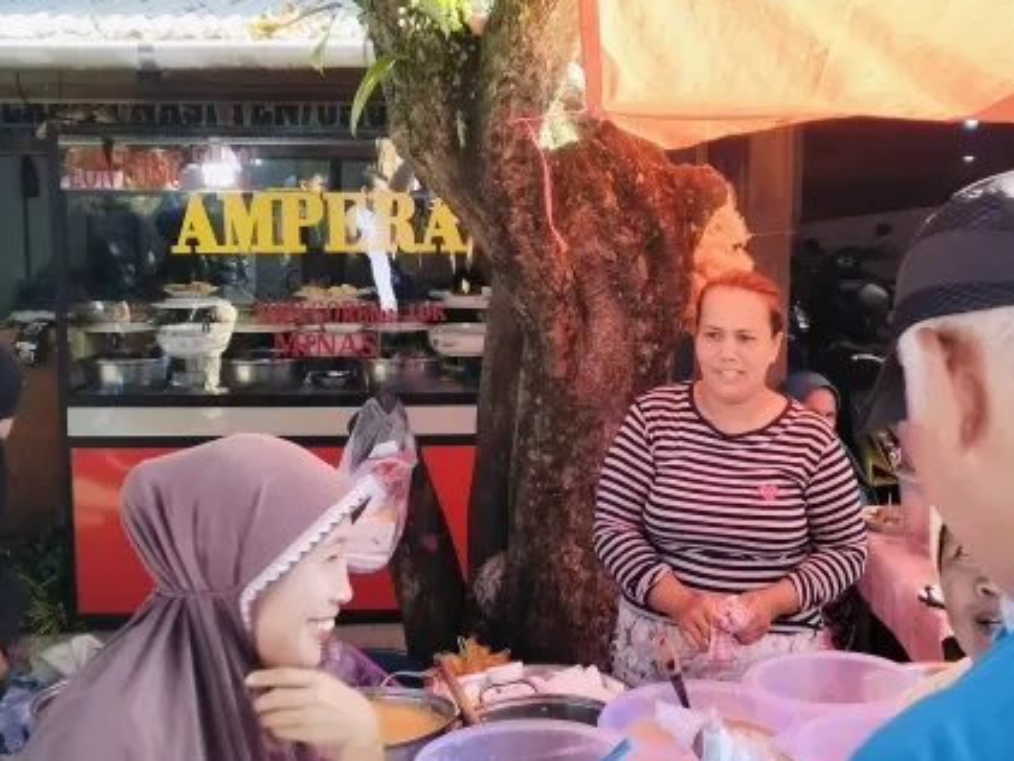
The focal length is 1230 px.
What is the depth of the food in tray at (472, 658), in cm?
309.8
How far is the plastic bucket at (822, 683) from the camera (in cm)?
235.4
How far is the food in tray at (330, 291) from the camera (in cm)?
651.2
